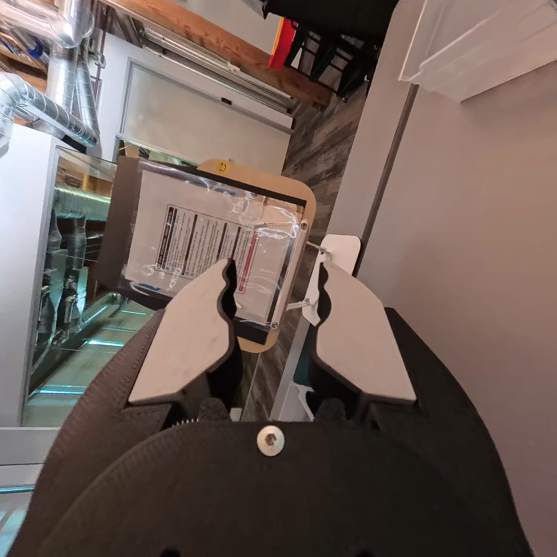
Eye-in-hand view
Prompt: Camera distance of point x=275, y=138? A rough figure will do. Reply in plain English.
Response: I'd say 3.9 metres.

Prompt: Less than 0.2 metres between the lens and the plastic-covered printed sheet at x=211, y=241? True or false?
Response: false

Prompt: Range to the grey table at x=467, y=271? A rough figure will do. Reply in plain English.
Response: Approximately 0.3 metres.

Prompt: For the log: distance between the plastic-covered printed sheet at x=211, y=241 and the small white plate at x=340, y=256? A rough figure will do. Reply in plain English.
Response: Best guess: 0.3 metres.

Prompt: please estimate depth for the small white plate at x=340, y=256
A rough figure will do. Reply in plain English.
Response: Roughly 0.5 metres from the viewpoint.

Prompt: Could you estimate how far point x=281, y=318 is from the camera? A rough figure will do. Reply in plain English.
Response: It's roughly 0.4 metres from the lens.

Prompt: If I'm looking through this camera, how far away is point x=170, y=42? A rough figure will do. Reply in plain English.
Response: 3.5 metres or so.

